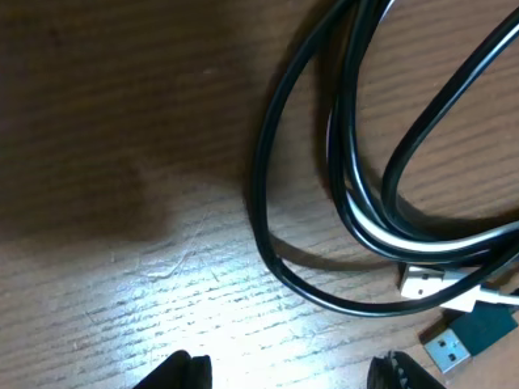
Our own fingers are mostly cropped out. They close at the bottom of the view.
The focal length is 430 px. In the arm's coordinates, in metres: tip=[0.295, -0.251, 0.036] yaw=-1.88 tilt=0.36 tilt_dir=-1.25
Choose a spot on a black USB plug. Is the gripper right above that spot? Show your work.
Black USB plug: at (475, 330)
Where the gripper would land: (246, 297)
Gap right in the image ≈ 0.088 m
Gap up in the image ≈ -0.022 m
Image right, in the arm's axes = (cos(yaw), sin(yaw)) = (cos(-1.88), sin(-1.88)) = (-0.304, -0.953)
Image up, in the arm's axes = (-sin(yaw), cos(yaw)) = (0.953, -0.304)
Move = gap right × image right + gap up × image up = 0.088 × (-0.304, -0.953) + (-0.022) × (0.953, -0.304) = (-0.048, -0.077) m
Target = tip + move = (0.295, -0.251) + (-0.048, -0.077) = (0.247, -0.328) m
Length of the move = √((-0.048)² + (-0.077)²) = 0.091 m
Lined up (within 0.02 m)? 0.091 ≥ 0.02, so no
